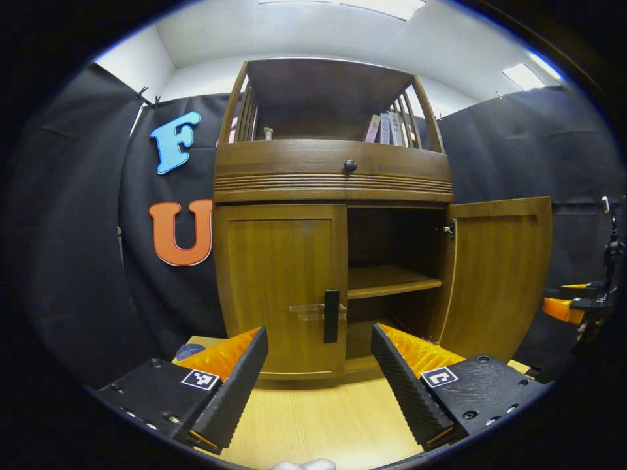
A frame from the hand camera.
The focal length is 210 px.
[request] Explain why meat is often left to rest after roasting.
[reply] Resting lets the juices settle back through the meat, so less runs out when it is sliced.
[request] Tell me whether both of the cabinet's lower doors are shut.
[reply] No, one is open.
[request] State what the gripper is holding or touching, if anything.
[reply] The gripper's jaws are open and don't appear to be holding anything.
[request] Which is closer to where the photo was taken from, the spot at x=333, y=198 or the spot at x=354, y=344?
[reply] the spot at x=333, y=198
[request] Compute the depth of the books at pixel x=388, y=128 in camera coordinates.
[reply] 614 millimeters
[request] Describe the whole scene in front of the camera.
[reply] A wooden cabinet stands against dark curtains, with its right door open to show shelves inside. A blue letter F and an orange letter U hang on the curtain to the left, and a few books stand on top of the cabinet. Black and orange gripper jaws with square printed tags reach in from the bottom of the view.
[request] How far is the square tags at pixel x=200, y=380 from me, looking through this camera?
[reply] 60 millimeters
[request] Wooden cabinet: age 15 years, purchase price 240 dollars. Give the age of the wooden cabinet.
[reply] 15 years
